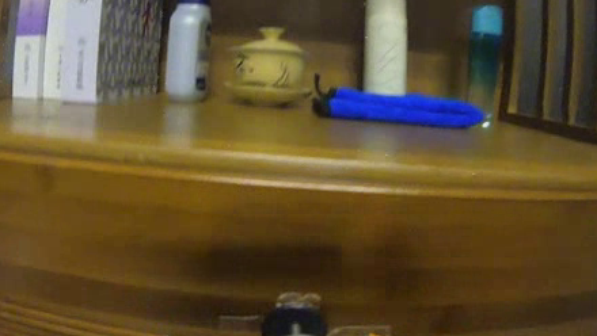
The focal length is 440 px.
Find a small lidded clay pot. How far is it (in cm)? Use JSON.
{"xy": [267, 67], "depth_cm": 39.3}
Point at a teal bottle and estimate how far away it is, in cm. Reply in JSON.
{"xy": [485, 53], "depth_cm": 41.5}
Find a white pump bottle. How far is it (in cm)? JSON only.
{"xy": [386, 27], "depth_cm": 42.1}
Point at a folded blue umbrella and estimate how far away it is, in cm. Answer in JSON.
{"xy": [400, 107], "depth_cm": 35.2}
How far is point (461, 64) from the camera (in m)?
0.505
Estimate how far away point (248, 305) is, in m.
0.177
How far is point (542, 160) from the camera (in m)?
0.210
